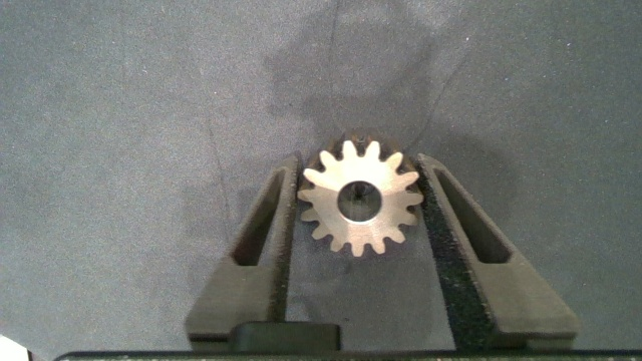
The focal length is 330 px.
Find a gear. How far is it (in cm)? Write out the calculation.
Position in the image: (359, 199)
Endpoints: (348, 243), (374, 141)
Apparent span = √((374 − 348)² + (243 − 141)²) = 105 px
Actual span ≈ 3.6 cm
Distance = focal length × actual span ÷ apparent span = 330 × 3.6 ÷ 105 = 11.3 cm
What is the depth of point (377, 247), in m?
0.11
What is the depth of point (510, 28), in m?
0.11
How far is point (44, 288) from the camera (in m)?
0.17
